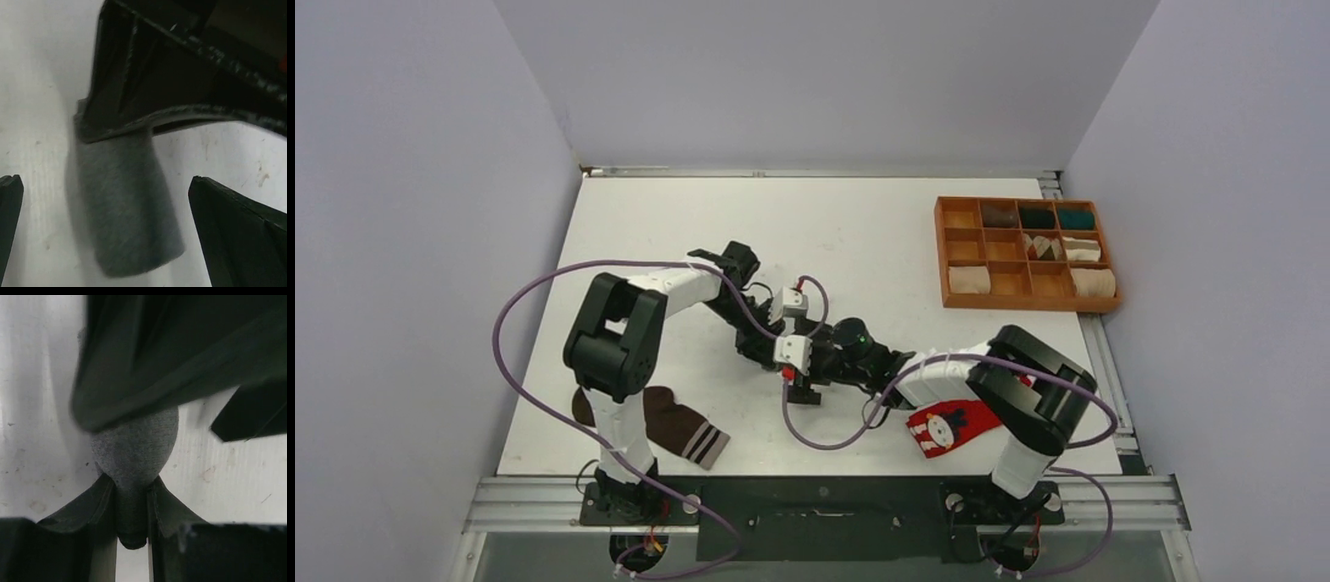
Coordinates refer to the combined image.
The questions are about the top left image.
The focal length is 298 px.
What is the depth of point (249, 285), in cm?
8.9
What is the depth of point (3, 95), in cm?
17.5
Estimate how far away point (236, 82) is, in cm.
9.8
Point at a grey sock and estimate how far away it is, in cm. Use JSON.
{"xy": [130, 215], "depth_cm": 14.9}
